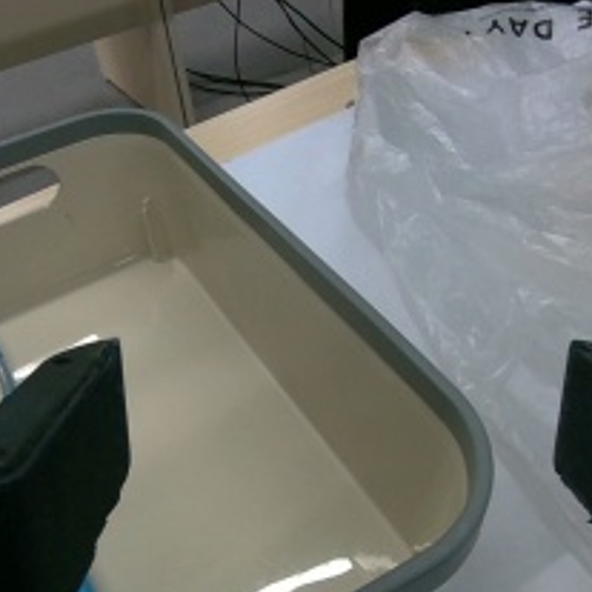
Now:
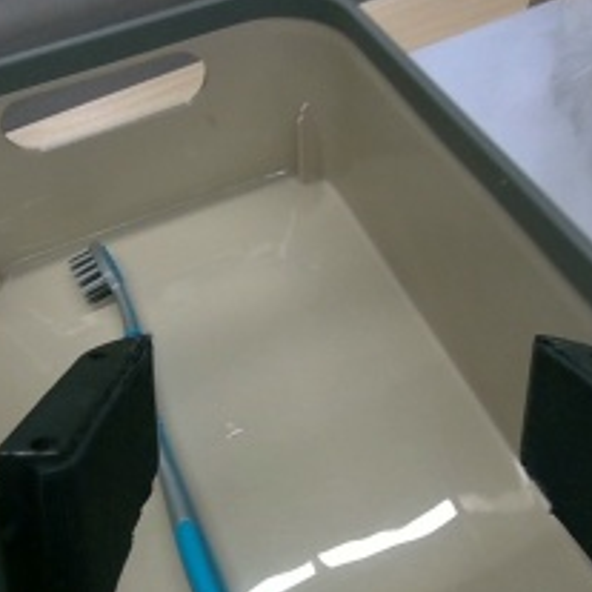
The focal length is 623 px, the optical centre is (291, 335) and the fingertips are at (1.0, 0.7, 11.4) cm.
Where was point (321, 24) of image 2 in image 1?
[148, 136]
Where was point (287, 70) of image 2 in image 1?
[126, 173]
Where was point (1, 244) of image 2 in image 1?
out of view
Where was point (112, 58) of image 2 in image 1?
out of view
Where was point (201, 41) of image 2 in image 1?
[51, 157]
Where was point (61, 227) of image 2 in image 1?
out of view
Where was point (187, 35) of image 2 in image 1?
[38, 153]
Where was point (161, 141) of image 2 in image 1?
[28, 238]
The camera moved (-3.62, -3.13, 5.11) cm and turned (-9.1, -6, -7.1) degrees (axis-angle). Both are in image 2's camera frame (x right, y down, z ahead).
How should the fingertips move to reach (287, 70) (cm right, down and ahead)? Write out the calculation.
Match in image 1: (126, 173)
Lens distortion: small
Corrected for the turn = (126, 173) rotated by (9.1, 6, 7.1) degrees = (215, 50)
Parallax in x = 215 − 287 = -72 px
Pixels from centre = 215 − 291 = -76 px
Depth = (focal length × move right − pixels from centre × move ahead) / parallax = (623 × (-3.62) − (-76) × 5.11) / (-72) = (-2255.26 − (-388.36)) / (-72) = -1866.9 / (-72) = 25.9 cm
Right of the camera = (x − centre x) × depth / focal length = (287 − 291) × 25.9 / 623 = -0.2 cm
Down from the camera = (y − centre y) × depth / focal length = (70 − 335) × 25.9 / 623 = -11.0 cm
Offset = (right, down, depth) − fingertips = (-0.2, -11.0, 25.9) − (1.0, 0.7, 11.4) = (-1.2, -11.7, 14.5) cm
Between the fingers? no
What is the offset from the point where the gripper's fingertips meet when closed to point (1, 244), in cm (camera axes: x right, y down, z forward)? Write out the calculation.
Match in image 1: out of view, so can't triangulate
Depth ≈ 26.8 cm
Right of the camera = (x − centre x) × depth / focal length = (1 − 291) × 26.8 / 623 = -12.5 cm
Down from the camera = (y − centre y) × depth / focal length = (244 − 335) × 26.8 / 623 = -3.9 cm
Offset = (right, down, depth) − fingertips = (-12.5, -3.9, 26.8) − (1.0, 0.7, 11.4) = (-13.5, -4.6, 15.4) cm
Between the fingers? no
